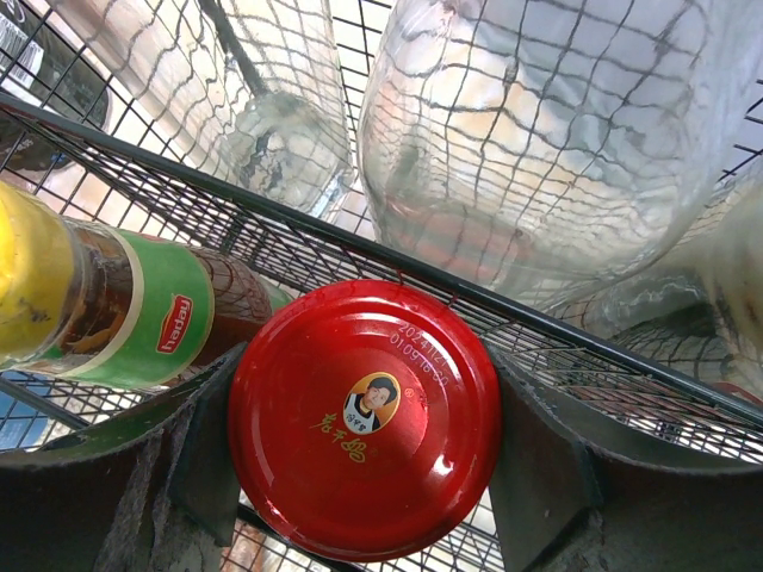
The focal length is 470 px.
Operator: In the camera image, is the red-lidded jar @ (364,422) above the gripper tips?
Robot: no
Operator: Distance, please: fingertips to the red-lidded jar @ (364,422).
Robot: approximately 4.1cm
